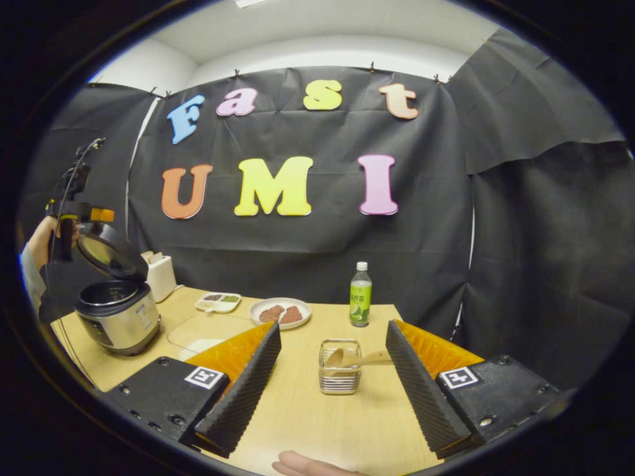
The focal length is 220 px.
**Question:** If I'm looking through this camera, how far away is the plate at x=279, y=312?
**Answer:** 0.671 m.

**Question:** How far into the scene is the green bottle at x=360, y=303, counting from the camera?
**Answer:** 0.602 m.

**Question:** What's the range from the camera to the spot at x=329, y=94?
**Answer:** 0.897 m.

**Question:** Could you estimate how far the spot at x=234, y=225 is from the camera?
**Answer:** 0.936 m.

